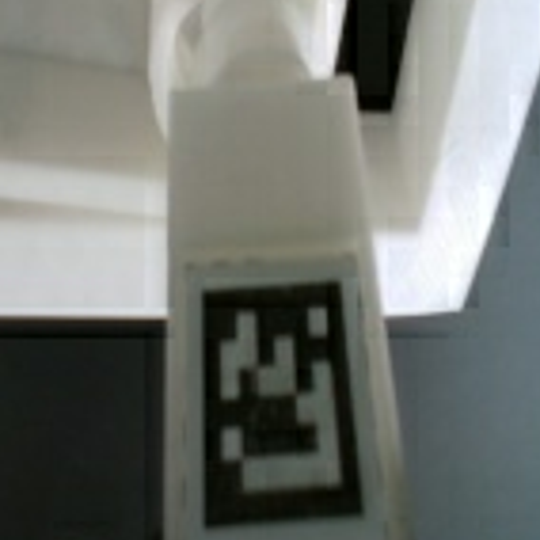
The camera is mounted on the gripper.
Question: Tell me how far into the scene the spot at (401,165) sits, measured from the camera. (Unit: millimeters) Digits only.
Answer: 173

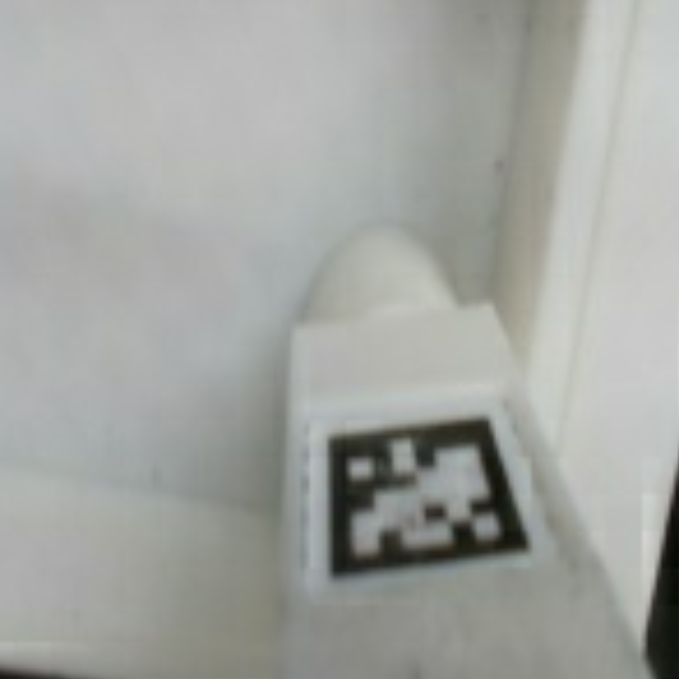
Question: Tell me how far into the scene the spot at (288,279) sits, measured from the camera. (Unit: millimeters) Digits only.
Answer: 137

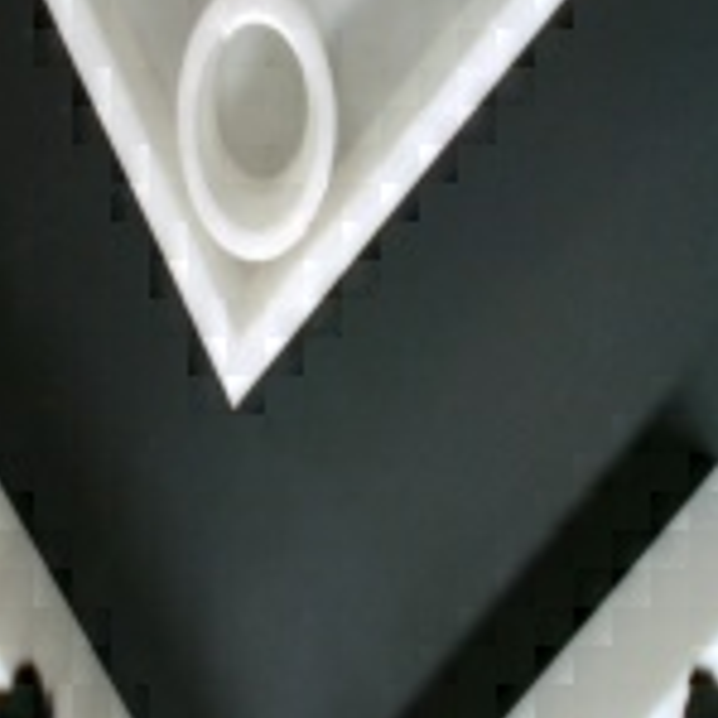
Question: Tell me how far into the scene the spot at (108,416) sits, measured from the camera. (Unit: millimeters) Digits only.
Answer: 191

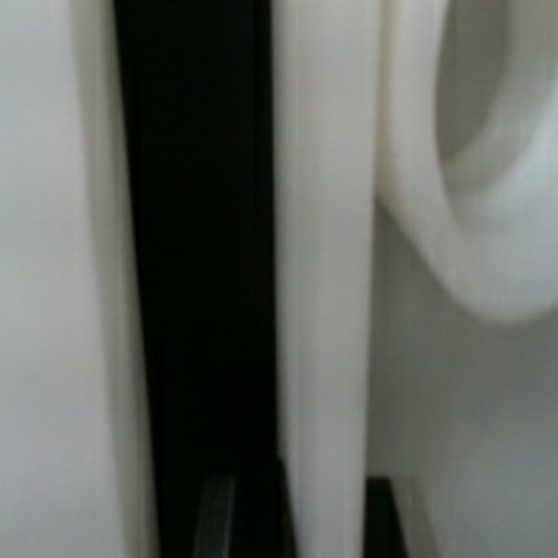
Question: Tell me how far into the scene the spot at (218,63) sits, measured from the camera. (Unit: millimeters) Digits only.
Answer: 68

